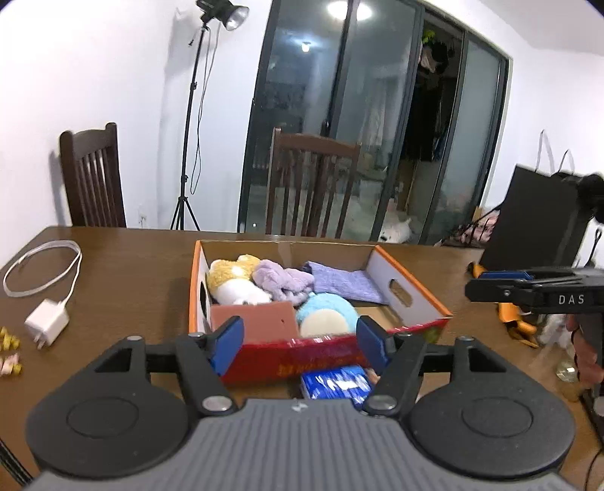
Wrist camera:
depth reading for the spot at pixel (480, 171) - 7.7 feet
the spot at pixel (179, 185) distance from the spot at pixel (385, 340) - 6.3 feet
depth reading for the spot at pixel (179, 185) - 5.8 feet
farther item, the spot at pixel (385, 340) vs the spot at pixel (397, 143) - The spot at pixel (397, 143)
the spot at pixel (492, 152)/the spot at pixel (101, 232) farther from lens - The spot at pixel (492, 152)
